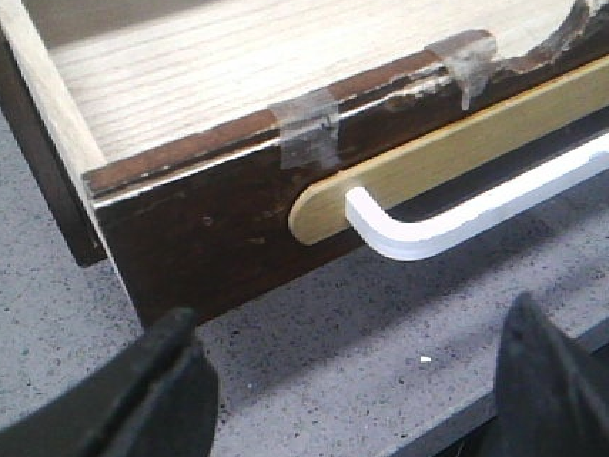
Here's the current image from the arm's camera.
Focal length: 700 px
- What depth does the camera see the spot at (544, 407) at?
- 10 cm
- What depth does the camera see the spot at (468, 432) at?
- 36 cm
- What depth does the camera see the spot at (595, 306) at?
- 37 cm
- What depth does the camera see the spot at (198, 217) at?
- 21 cm
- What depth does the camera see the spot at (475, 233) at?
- 23 cm
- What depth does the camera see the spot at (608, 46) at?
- 25 cm
